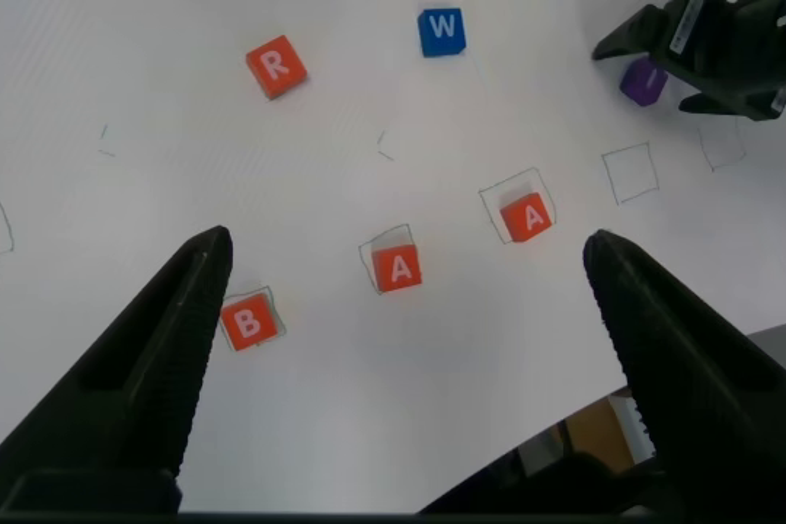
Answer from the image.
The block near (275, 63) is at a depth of 12.2 inches.
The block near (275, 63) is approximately 1.2 inches in width.
